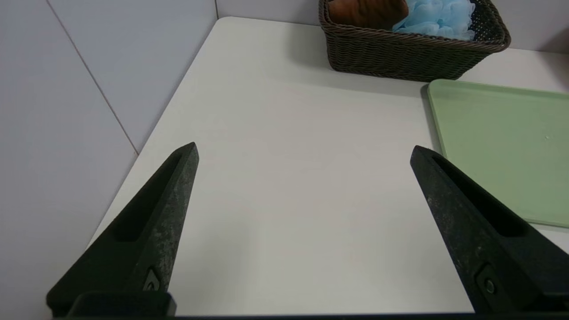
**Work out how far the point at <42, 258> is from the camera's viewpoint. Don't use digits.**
Twenty-six centimetres

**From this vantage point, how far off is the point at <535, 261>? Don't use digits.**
Seven centimetres

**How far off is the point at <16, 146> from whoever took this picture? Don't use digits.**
Twenty-three centimetres

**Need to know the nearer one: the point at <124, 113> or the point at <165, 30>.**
The point at <124, 113>

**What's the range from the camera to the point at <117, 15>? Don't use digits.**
Thirty-two centimetres

